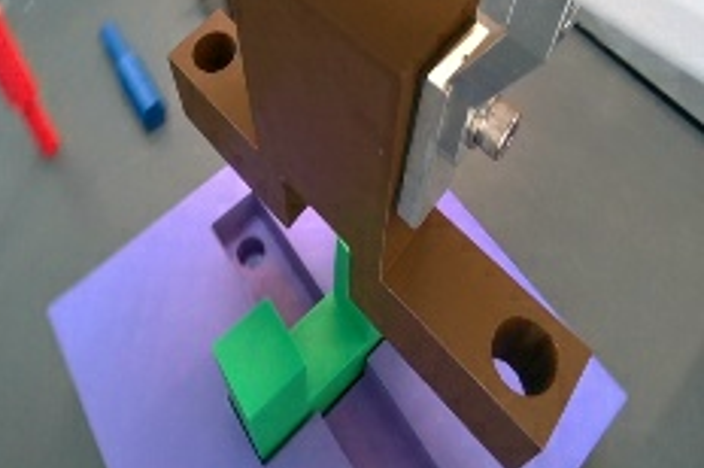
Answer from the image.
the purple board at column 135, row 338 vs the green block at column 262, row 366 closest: green block
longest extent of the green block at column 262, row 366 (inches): 2.3
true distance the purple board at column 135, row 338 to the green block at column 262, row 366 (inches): 3.9
